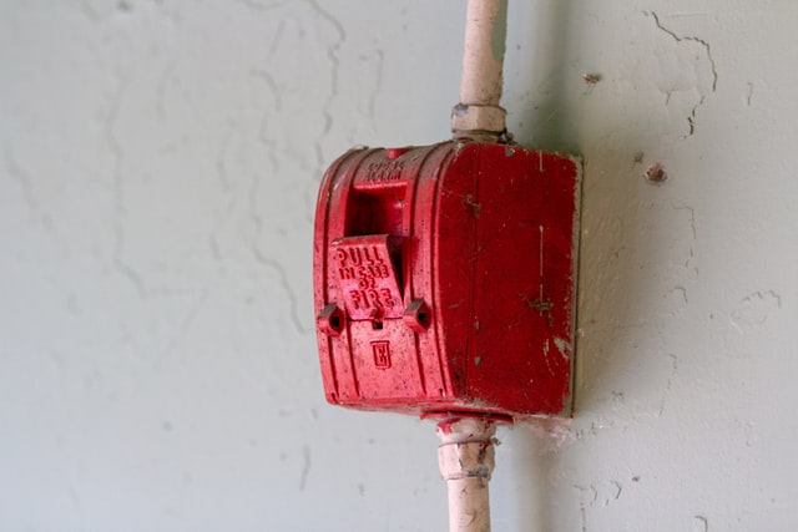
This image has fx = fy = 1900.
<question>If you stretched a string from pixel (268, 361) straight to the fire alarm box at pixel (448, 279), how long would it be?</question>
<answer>22.3 cm</answer>
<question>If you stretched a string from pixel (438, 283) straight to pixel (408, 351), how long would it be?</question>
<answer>3.8 cm</answer>
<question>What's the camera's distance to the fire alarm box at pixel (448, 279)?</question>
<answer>89.4 cm</answer>
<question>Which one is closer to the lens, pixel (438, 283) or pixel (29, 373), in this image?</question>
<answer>pixel (438, 283)</answer>
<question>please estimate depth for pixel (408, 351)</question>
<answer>90.4 cm</answer>
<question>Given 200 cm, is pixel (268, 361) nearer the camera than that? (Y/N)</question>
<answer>Y</answer>
